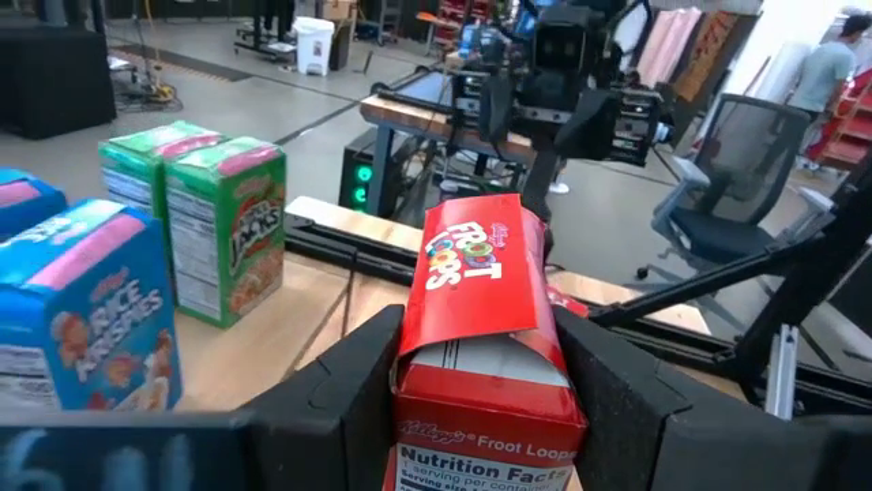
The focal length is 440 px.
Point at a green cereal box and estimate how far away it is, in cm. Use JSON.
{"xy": [225, 179], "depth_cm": 27.1}
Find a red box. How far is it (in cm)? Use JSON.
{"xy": [492, 423], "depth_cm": 7.9}
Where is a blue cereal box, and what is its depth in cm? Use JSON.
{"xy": [89, 355], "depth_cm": 18.3}
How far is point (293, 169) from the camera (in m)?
3.051
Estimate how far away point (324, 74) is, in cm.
552.7
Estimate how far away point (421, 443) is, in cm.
8.4
